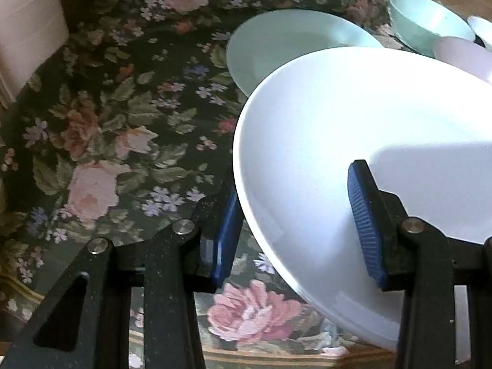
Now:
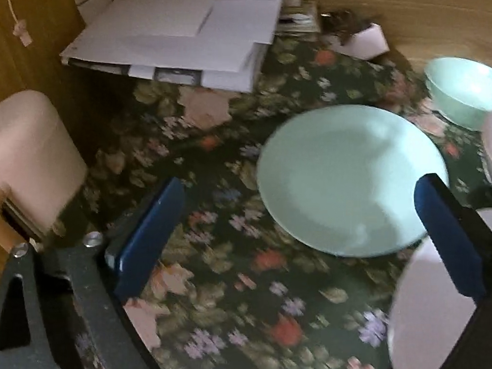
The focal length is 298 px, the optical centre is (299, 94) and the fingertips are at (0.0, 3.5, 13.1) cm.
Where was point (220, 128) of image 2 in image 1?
[196, 13]
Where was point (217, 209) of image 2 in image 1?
[186, 81]
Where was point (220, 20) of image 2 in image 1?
out of view
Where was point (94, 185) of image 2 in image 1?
[73, 49]
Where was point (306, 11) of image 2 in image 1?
out of view
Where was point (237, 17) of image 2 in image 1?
out of view
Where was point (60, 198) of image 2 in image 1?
[41, 54]
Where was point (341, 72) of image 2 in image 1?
out of view
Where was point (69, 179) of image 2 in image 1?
[52, 38]
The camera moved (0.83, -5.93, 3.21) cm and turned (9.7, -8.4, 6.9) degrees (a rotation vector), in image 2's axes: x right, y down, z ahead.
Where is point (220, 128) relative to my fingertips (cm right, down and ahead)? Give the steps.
Same point in image 1: (196, 13)
Lens distortion: too large to triangulate
Estimated depth ≈ 30.8 cm
Right of the camera ≈ -8.4 cm
Down from the camera ≈ 3.6 cm
From the fingertips = (right, down, depth) - fingertips = (-8.4, 3.6, 30.8) - (0.0, 3.5, 13.1) = (-8.4, 0.1, 17.7) cm
Would closing now pinch that exact spot? no
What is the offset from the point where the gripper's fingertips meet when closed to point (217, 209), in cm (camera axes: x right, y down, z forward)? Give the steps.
Same point in image 1: (186, 81)
Lens distortion: too large to triangulate
Estimated depth ≈ 24.8 cm
Right of the camera ≈ -7.4 cm
Down from the camera ≈ 10.5 cm
From the fingertips = (right, down, depth) - fingertips = (-7.4, 10.5, 24.8) - (0.0, 3.5, 13.1) = (-7.4, 7.0, 11.7) cm
Would closing now pinch that exact spot? no
